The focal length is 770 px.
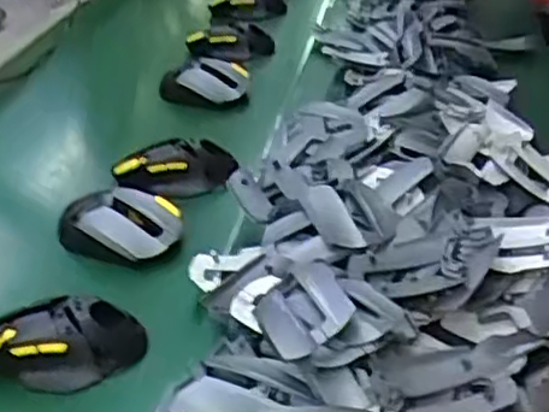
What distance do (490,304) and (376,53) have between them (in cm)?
46.6

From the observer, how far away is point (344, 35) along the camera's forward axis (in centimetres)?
98.9

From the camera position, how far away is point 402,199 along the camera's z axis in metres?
0.609

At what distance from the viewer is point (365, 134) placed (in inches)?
27.83

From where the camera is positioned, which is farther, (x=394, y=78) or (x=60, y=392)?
(x=394, y=78)

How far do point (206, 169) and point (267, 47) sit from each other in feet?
1.088

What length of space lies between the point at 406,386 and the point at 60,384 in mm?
222

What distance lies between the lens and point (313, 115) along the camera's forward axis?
29.58 inches

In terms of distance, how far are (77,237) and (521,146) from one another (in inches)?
15.13

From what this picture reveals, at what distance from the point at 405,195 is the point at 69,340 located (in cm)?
27.7

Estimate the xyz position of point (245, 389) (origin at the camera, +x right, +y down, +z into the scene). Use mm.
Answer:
(-17, 105, 443)

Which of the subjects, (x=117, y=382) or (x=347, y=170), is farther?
(x=347, y=170)

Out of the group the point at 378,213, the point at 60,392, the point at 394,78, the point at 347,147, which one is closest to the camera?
the point at 60,392

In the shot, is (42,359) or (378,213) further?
(378,213)

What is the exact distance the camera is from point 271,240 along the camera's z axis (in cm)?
59.3

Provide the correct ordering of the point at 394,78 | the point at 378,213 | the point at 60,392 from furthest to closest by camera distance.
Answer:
the point at 394,78
the point at 378,213
the point at 60,392

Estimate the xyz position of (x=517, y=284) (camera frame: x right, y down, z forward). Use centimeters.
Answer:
(17.0, 5.5, 53.5)

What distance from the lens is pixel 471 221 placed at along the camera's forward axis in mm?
562

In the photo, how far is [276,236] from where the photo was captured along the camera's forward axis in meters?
0.594

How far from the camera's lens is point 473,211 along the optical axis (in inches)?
23.27

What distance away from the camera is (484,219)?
57.1cm

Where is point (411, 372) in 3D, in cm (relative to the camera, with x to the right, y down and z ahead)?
(8.1, 9.8, 45.3)

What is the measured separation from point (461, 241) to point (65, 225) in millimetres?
317
